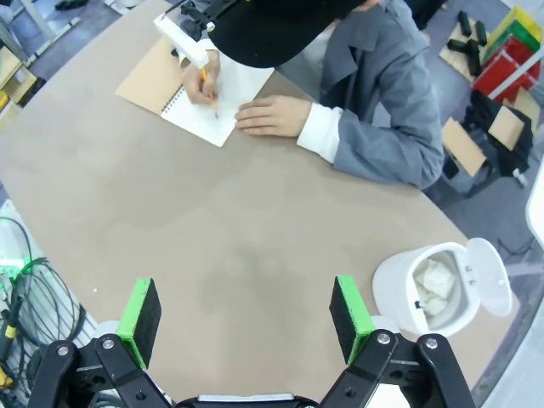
Determine whether the spot at pixel (x=403, y=308) or the spot at pixel (x=222, y=337) is closer to the camera. Reply in plain English.
Out of the spot at pixel (x=403, y=308) and the spot at pixel (x=222, y=337), closest to the camera is the spot at pixel (x=403, y=308).
Determine whether the spot at pixel (x=141, y=14) or the spot at pixel (x=110, y=172) is closer to the camera. Reply in plain English.
Out of the spot at pixel (x=141, y=14) and the spot at pixel (x=110, y=172), closest to the camera is the spot at pixel (x=110, y=172).
How far does the spot at pixel (x=419, y=60) lie from the point of view of this shot in millimetres? Reply in plain English.
The range from the camera to the spot at pixel (x=419, y=60) is 443 mm.
How far does the camera sit from the spot at pixel (x=177, y=245) in millimetres? Reply in plain English.
The spot at pixel (x=177, y=245) has a depth from the camera of 514 mm.
Can you measure the spot at pixel (x=403, y=308) to the spot at pixel (x=141, y=14) in millimetres? Reply in plain English.
The Euclidean distance from the spot at pixel (x=403, y=308) to the spot at pixel (x=141, y=14) measures 855 mm.
The spot at pixel (x=201, y=245) from the spot at pixel (x=110, y=172), distance in millimetres? Reply in plain English.
The direct distance between the spot at pixel (x=201, y=245) and the spot at pixel (x=110, y=172) works out to 233 mm.
